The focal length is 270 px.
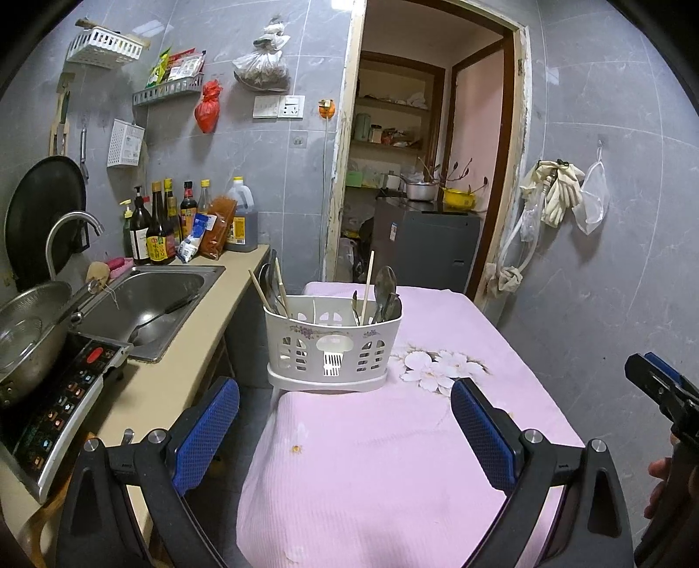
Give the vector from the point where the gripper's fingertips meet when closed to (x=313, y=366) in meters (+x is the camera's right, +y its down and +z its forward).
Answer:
(-0.043, 0.050, 0.231)

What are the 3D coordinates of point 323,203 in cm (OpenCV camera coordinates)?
(-7.7, -35.2, 89.4)

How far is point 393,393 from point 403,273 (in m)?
1.133

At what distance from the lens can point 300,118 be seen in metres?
0.731

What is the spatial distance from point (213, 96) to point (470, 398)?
1.009 meters

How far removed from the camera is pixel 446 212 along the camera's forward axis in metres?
1.320

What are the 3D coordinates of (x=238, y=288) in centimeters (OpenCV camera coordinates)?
(-26.7, -4.1, 63.4)

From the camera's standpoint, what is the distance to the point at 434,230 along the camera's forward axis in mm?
1349

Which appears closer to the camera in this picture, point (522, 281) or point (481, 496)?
point (481, 496)

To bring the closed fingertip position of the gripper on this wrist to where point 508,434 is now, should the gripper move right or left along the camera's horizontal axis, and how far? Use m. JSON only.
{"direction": "right", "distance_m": 0.052}

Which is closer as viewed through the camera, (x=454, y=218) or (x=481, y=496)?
(x=481, y=496)

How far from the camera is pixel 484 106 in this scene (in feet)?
3.854

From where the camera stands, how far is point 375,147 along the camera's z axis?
6.425 feet

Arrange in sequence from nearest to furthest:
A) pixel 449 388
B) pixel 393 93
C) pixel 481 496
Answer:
1. pixel 481 496
2. pixel 449 388
3. pixel 393 93

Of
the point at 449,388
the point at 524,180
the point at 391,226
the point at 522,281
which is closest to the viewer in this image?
the point at 449,388

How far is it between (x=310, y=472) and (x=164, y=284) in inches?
28.16

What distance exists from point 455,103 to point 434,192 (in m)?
0.871

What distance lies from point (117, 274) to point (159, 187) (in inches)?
11.80

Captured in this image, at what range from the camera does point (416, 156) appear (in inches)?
79.03

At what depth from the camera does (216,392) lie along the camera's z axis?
0.301ft

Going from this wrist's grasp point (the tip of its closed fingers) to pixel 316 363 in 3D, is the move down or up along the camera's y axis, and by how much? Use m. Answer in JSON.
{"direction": "down", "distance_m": 0.045}

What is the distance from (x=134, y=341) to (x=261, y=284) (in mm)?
521

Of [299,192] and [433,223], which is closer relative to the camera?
[299,192]

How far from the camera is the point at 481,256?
3.713 ft

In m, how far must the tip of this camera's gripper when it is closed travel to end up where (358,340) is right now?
0.217

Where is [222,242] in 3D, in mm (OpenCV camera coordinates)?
(-397, -201, 788)

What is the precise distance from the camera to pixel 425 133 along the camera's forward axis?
6.095ft
